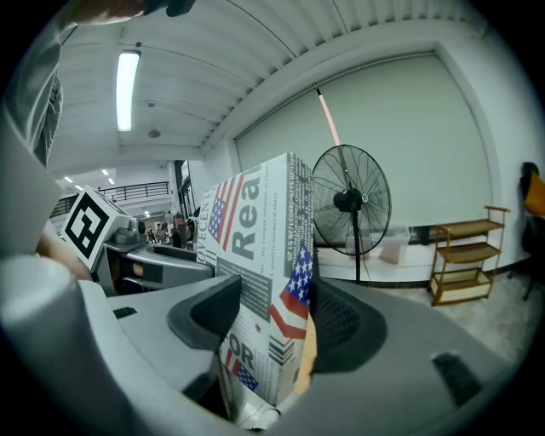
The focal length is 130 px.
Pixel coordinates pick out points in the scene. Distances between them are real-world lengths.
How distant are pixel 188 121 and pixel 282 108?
63.14 inches

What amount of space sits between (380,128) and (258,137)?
1.736 m

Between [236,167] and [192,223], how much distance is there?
1.267 meters

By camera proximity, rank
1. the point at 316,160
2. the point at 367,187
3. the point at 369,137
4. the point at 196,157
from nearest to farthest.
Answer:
the point at 367,187, the point at 369,137, the point at 316,160, the point at 196,157

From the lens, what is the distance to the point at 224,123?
2020 millimetres

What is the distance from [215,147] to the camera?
2.449m

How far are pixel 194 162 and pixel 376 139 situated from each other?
4.094 meters

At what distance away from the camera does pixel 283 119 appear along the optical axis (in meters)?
1.619

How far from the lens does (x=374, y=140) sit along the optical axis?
1019 millimetres

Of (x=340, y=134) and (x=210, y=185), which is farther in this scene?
(x=210, y=185)

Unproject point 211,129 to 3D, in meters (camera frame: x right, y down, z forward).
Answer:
(-1.233, -1.690, 2.179)

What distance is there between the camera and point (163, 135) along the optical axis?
1.760 metres

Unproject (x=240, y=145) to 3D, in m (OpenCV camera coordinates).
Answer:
(-0.620, -1.315, 2.260)

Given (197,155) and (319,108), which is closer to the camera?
(319,108)

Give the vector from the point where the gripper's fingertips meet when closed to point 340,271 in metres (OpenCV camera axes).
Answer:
(0.775, 0.604, 1.198)

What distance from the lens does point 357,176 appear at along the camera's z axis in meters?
0.778

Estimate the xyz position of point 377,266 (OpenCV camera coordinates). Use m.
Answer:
(1.040, 0.529, 1.020)

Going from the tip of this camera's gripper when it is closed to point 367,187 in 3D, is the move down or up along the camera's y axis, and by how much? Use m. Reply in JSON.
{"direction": "up", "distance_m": 0.230}

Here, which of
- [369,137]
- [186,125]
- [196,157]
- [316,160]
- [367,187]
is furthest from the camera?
[196,157]

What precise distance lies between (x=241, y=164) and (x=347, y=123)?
73.33 inches

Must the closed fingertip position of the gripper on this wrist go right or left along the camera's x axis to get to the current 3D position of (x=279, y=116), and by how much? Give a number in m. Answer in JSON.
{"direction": "right", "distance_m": 0.107}

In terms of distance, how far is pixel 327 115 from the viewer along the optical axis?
1.250 meters

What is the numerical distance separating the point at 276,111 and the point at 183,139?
196.8 centimetres

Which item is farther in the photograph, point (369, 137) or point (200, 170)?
point (200, 170)

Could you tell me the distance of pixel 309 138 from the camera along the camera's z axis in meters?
1.464

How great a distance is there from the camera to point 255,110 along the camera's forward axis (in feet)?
5.247

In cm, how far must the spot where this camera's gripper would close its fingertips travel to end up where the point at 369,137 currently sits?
161.7
